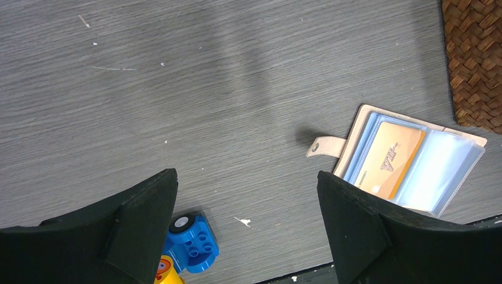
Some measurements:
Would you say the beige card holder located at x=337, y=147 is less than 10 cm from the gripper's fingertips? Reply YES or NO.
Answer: NO
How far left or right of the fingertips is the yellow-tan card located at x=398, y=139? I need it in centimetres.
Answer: right: 15.8 cm
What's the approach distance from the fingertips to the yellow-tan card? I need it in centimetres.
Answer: 9.2 cm
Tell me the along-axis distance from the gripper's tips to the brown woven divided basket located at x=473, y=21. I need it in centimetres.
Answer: 13.2 cm
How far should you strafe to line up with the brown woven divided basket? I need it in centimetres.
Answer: right: 18.9 cm
